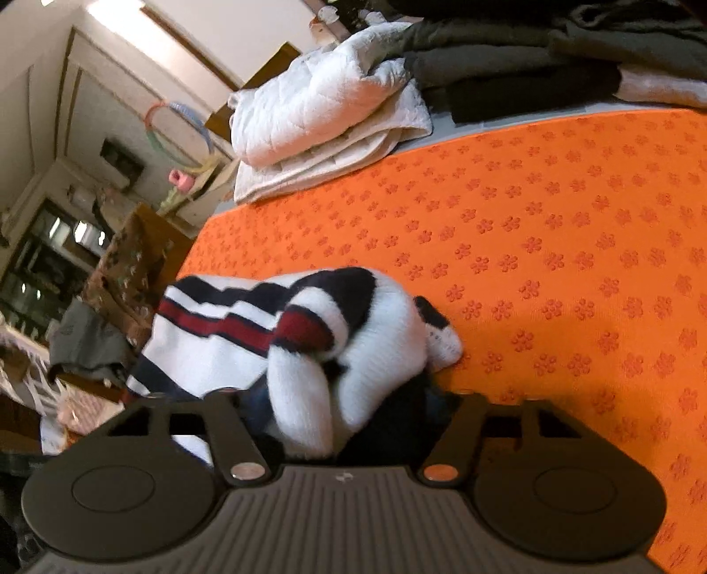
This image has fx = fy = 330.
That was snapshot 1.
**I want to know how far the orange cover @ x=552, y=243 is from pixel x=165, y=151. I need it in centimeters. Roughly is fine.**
Approx. 359 cm

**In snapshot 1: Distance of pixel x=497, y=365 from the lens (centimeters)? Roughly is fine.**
Approx. 15 cm

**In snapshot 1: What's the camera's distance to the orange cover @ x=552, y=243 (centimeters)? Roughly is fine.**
Approx. 16 cm

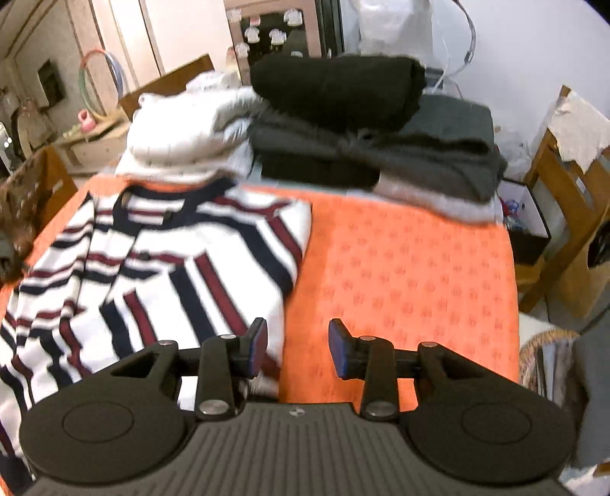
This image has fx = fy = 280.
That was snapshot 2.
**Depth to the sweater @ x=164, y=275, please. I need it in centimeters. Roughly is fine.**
Approx. 27 cm

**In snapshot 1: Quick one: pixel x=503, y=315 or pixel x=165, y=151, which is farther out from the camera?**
Pixel x=165, y=151

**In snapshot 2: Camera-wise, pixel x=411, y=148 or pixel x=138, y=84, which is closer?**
Pixel x=411, y=148

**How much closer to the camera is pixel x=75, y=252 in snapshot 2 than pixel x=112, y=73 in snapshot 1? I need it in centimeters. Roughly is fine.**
150 cm

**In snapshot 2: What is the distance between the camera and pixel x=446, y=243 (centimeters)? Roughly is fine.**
Approx. 28 cm

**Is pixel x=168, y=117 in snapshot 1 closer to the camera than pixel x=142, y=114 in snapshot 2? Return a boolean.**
False

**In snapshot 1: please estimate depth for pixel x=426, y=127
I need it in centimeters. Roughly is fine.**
Approx. 27 cm

